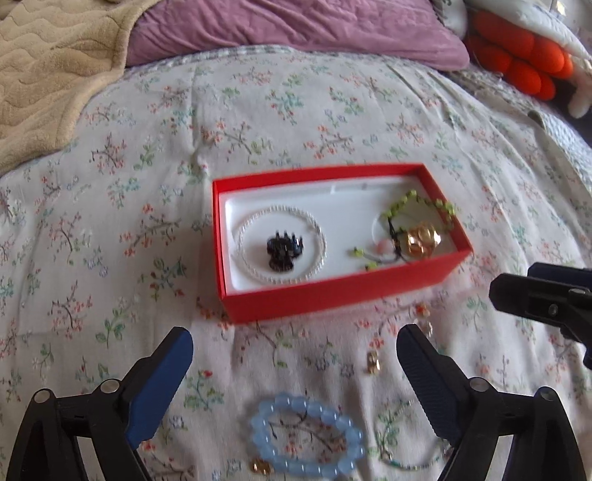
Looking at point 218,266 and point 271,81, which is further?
point 271,81

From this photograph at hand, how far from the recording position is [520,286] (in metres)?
0.094

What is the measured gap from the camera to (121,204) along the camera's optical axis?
0.763ft

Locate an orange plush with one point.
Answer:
(518, 56)

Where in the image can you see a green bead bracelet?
[417,200]

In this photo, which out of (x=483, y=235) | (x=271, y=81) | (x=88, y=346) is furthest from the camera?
(x=271, y=81)

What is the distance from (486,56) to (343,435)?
0.930 metres

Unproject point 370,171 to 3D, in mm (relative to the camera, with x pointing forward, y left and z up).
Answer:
(211, -61, 63)

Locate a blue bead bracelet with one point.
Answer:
(308, 436)

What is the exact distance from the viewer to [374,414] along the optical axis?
156 millimetres

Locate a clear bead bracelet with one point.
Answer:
(318, 236)

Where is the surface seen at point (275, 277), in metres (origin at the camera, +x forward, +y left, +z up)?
(0.175, 0.014, -0.019)

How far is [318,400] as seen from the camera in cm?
16.2

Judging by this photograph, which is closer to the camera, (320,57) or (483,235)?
(483,235)

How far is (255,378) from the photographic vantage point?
0.168 meters

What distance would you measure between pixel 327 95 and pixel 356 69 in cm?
10.7

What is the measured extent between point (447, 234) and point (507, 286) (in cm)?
9.6

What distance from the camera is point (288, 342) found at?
0.184 metres

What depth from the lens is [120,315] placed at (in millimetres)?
176

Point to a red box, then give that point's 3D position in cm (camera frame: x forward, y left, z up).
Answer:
(333,291), at (16.8, -2.3, -2.7)

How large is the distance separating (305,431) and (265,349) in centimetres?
6.5

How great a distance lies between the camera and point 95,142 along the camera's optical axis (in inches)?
10.36
